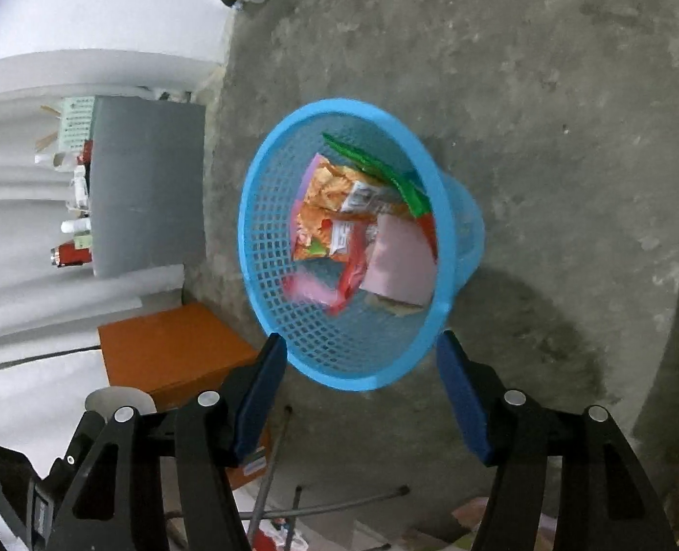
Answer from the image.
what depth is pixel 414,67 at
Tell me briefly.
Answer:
Estimated at 37.7 cm.
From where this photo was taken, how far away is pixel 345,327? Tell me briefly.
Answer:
Somewhere near 32.5 cm.
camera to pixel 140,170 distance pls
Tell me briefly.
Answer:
74.6 cm, roughly.
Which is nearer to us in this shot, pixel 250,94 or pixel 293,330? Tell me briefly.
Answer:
Pixel 293,330 is closer to the camera.
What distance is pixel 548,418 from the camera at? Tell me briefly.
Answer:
It's 6.2 cm away.
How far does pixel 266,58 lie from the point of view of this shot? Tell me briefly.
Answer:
It's roughly 62.0 cm from the lens.
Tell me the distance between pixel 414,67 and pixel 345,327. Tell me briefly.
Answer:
Somewhere around 40.0 cm.
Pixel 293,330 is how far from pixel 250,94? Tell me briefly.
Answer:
Roughly 68.3 cm.
